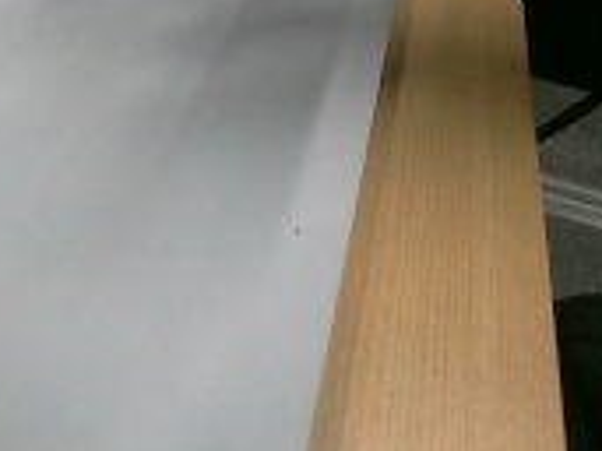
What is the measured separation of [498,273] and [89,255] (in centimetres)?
13.3

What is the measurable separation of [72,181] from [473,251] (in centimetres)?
13.3

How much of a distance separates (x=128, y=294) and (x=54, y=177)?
0.047 m

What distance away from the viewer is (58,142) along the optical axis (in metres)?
0.226

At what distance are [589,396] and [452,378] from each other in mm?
42

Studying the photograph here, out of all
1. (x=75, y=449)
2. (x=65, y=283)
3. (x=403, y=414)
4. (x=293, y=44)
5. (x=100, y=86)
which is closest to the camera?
(x=75, y=449)

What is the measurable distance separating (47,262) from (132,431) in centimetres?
5.3

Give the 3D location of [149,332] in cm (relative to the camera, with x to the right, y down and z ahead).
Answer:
(-3.7, 2.6, 18.5)

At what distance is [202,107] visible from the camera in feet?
0.828

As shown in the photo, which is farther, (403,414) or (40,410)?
(403,414)

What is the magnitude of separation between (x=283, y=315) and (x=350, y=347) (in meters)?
0.032

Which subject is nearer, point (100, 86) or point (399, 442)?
point (399, 442)

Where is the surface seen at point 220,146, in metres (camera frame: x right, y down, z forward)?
(-0.026, -0.025, 0.240)

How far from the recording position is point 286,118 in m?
0.257

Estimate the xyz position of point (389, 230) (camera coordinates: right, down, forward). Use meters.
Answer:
(0.029, 0.001, 0.259)

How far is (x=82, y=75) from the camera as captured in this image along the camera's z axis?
0.252 m

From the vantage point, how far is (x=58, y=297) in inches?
7.35

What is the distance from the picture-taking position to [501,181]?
292 millimetres

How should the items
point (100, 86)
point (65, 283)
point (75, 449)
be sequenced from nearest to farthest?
point (75, 449) → point (65, 283) → point (100, 86)

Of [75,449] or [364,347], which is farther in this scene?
[364,347]

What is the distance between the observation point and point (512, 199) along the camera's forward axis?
28.6 centimetres

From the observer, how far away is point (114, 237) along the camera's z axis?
0.205 metres

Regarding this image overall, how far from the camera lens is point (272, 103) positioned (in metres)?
0.261
